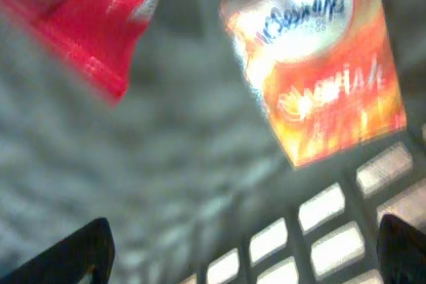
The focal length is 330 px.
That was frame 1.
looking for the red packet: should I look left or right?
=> right
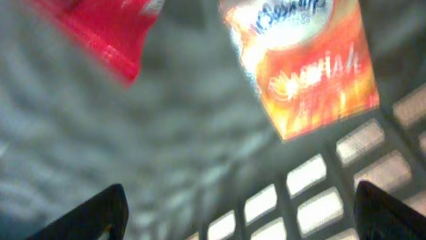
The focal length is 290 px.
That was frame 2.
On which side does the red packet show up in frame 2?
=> right
